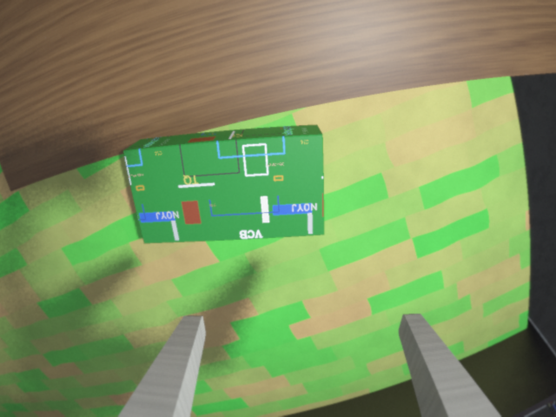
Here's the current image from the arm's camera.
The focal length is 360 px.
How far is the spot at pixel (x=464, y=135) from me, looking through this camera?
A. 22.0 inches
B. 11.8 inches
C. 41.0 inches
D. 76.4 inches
B
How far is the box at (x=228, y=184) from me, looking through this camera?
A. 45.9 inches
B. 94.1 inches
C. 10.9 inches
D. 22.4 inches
C
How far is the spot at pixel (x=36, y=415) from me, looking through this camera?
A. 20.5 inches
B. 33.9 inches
A
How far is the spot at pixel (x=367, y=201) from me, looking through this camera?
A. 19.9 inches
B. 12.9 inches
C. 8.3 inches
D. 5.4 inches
B
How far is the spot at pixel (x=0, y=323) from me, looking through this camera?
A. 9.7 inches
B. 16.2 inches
B
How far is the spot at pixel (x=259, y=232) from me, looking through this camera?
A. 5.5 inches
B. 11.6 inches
B
